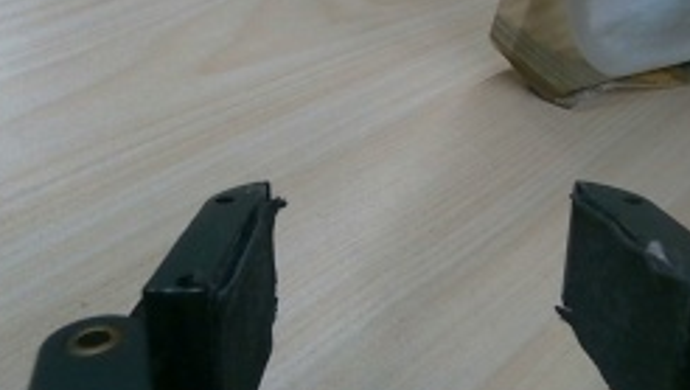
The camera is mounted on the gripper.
> Is it the point at (x=43, y=175) or the point at (x=410, y=12) that's closer to the camera?
the point at (x=43, y=175)
> Which is further off, the point at (x=377, y=74) or the point at (x=197, y=155)?
the point at (x=377, y=74)
> Looking at this photo, is the point at (x=481, y=32) farther from the camera than the point at (x=551, y=231)? Answer yes or no.
yes
